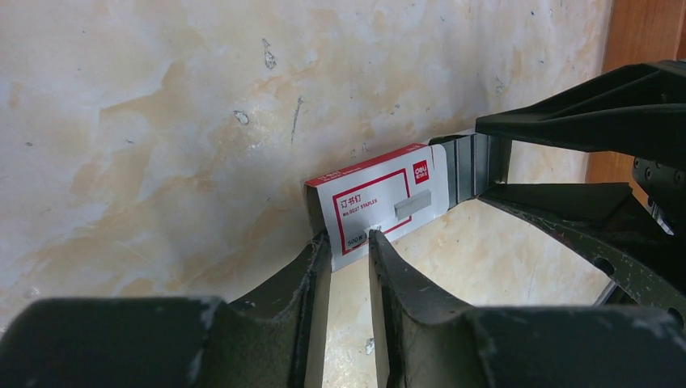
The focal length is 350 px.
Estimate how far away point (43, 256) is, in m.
0.097
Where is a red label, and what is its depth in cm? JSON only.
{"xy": [420, 167], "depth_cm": 16.7}
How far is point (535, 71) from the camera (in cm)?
24.4
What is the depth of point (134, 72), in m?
0.104
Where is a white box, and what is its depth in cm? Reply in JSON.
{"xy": [384, 194], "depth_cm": 15.6}
